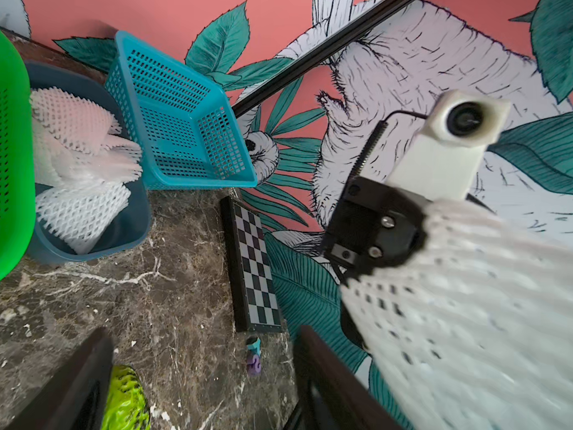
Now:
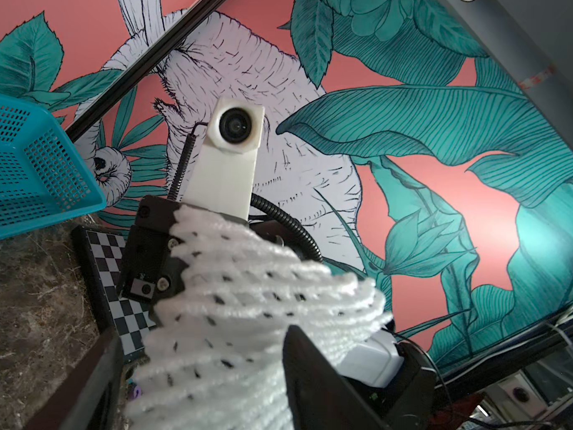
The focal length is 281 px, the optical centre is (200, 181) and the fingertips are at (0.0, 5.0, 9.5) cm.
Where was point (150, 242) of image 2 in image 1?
[357, 216]
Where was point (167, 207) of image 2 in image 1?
[377, 188]
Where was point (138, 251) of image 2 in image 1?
[345, 221]
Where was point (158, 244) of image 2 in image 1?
[366, 220]
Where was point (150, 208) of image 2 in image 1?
[360, 188]
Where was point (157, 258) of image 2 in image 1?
[364, 231]
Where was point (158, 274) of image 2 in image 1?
[368, 244]
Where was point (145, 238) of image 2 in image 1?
[353, 212]
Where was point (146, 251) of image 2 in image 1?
[353, 224]
